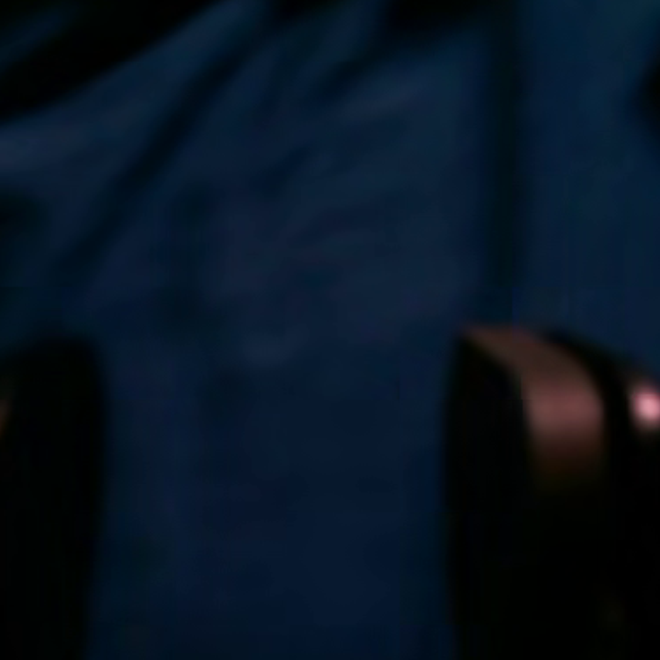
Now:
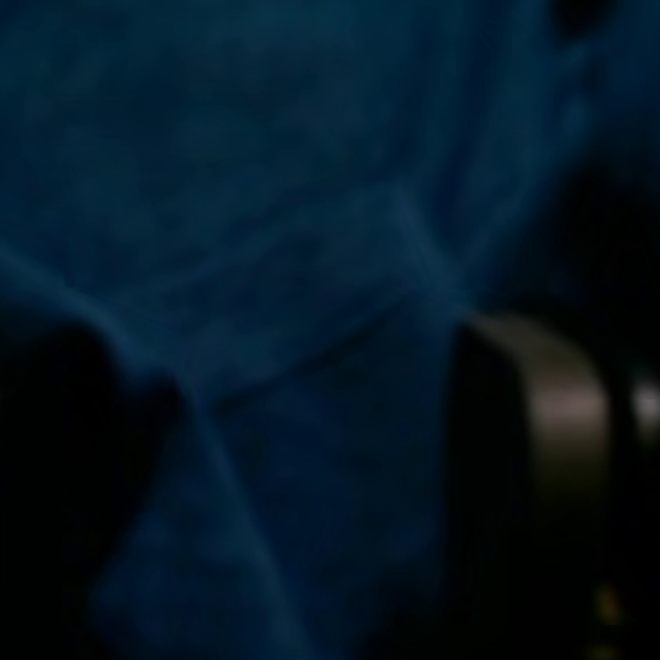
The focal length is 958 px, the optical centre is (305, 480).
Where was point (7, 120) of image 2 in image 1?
out of view
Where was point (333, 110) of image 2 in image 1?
out of view
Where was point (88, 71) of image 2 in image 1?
out of view
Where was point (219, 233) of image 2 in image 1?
out of view
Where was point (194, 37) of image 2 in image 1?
out of view
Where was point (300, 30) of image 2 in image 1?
out of view
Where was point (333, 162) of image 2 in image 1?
out of view
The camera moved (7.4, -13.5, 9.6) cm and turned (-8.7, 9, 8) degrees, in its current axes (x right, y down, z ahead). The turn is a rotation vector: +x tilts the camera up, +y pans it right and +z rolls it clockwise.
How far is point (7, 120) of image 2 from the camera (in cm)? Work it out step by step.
Match in image 1: out of view, so can't triangulate
Estimated depth ≈ 14.1 cm
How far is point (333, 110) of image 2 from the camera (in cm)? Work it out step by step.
Match in image 1: out of view, so can't triangulate
Estimated depth ≈ 15.5 cm
